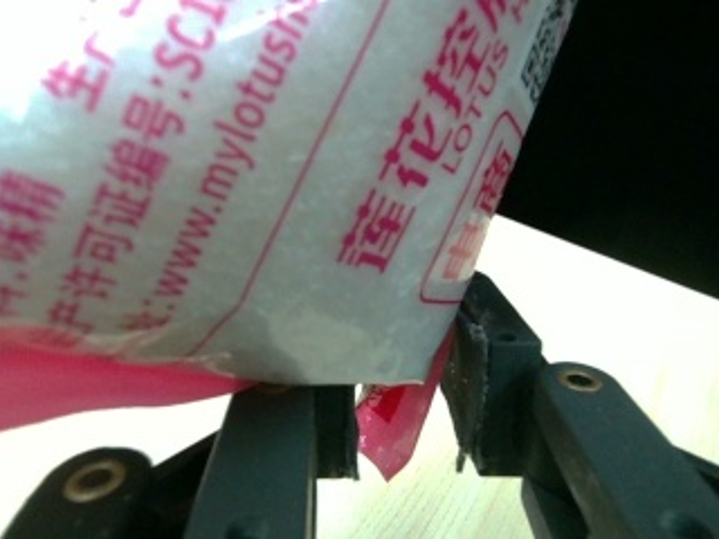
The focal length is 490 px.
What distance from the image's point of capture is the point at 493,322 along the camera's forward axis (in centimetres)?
8.3

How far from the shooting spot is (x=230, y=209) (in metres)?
0.06

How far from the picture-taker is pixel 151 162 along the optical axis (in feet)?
0.17

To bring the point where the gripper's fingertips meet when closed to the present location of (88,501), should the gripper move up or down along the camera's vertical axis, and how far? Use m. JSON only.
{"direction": "down", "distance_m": 0.018}

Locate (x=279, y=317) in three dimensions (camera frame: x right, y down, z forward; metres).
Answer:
(-0.010, 0.006, 0.064)

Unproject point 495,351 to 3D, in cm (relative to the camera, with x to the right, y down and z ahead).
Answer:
(2.1, 1.3, 7.6)

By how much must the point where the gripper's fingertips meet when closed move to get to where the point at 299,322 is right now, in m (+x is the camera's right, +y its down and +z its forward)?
(-0.017, 0.000, -0.048)

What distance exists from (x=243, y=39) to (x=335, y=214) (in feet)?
0.07

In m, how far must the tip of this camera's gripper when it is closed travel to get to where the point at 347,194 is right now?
0.06

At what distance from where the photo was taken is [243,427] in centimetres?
6.4

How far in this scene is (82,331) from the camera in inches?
2.20

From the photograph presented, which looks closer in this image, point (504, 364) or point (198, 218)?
point (198, 218)

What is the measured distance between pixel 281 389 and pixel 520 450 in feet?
0.13

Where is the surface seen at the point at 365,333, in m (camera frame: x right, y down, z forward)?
(0.001, 0.009, 0.071)

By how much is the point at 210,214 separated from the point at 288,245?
0.01 m

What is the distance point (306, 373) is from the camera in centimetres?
7.1

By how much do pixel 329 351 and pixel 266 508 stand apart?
2.4cm

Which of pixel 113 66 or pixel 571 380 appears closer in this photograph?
pixel 113 66

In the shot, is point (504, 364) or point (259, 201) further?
point (504, 364)

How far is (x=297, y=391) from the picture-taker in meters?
0.07

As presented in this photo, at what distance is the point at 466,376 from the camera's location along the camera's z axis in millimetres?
84

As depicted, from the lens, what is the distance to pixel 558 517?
0.227 feet

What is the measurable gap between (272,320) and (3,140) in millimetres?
35

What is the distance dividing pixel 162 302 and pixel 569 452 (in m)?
0.05

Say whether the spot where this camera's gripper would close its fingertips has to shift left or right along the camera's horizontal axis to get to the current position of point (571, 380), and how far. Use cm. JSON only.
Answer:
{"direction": "right", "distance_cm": 2.3}
